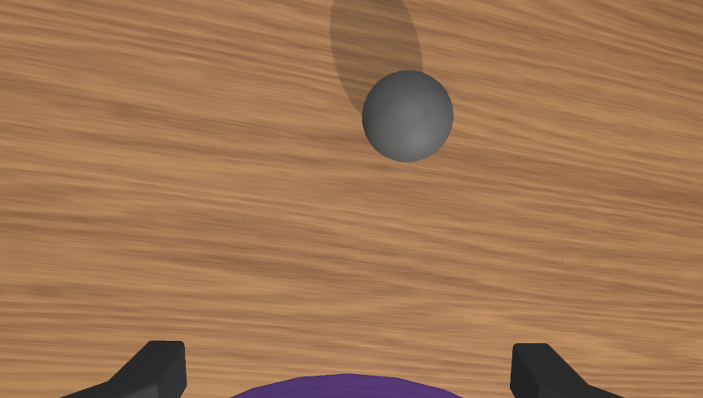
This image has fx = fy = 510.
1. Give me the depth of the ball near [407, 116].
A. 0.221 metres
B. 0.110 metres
A.
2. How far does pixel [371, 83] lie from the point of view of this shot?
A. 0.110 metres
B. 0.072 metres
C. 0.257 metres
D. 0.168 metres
C.
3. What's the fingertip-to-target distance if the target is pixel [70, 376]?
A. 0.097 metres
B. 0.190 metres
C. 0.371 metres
B.
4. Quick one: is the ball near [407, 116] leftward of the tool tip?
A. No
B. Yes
A.
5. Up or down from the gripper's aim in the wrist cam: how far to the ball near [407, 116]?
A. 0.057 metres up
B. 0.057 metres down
A.
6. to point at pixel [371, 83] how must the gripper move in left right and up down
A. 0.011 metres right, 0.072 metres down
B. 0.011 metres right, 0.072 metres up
B.
